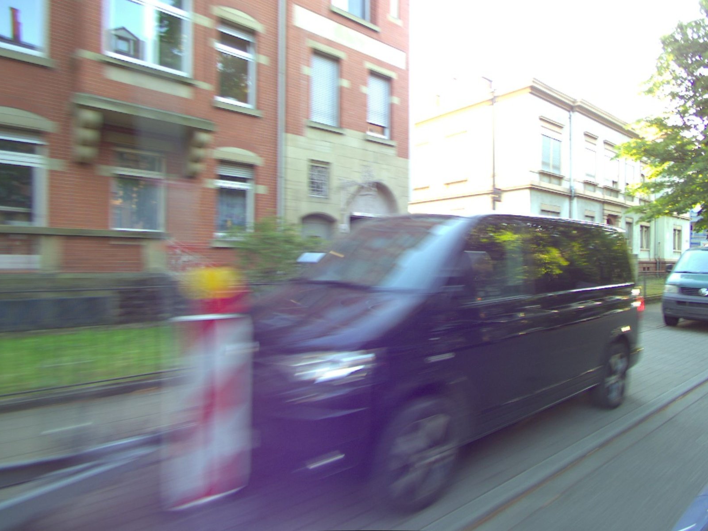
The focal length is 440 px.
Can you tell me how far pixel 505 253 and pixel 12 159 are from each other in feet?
33.9

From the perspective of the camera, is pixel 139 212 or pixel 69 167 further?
pixel 139 212

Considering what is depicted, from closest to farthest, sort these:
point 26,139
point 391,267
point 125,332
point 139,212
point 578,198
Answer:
point 391,267
point 125,332
point 26,139
point 139,212
point 578,198

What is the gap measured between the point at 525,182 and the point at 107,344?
63.2 feet

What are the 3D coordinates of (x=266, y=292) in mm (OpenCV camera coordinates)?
(-692, 206, 3533)

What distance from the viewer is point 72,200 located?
32.1ft

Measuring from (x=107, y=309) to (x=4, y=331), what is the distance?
1.56 meters

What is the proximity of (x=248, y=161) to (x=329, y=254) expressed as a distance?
928 cm

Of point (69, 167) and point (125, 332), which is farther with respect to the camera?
point (69, 167)

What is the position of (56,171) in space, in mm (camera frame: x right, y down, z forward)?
(-6290, -1925, 9607)

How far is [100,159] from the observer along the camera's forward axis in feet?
33.1

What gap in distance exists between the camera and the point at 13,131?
932 centimetres

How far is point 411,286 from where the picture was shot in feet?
9.26

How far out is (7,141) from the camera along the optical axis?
10238 millimetres

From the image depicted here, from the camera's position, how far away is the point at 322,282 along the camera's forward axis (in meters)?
3.38

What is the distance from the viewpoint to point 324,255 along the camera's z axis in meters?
3.80

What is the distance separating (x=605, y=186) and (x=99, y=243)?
86.0 ft

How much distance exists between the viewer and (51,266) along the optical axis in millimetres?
9601

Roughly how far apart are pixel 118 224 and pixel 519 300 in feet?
34.0

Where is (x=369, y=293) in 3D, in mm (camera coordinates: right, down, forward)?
(103, 173, 2838)

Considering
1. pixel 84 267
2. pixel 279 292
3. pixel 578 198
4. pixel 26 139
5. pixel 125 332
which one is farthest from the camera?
pixel 578 198

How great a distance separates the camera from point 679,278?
9895 millimetres
